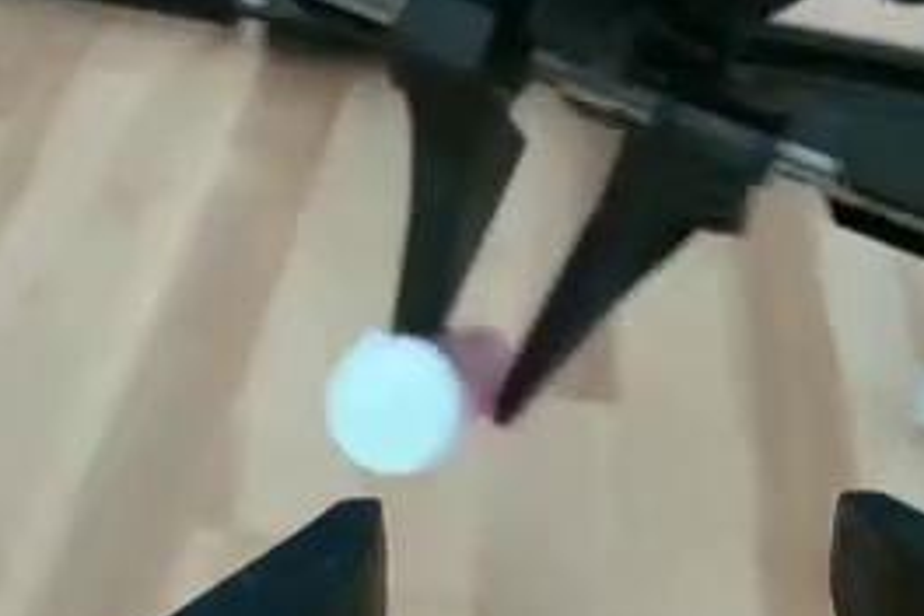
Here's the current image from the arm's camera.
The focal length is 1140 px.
i need the depth for the white cap at x=397, y=397
In meters, please. About 0.214 m
How much is the width of the white cap at x=397, y=397? In meters, please. About 0.027 m
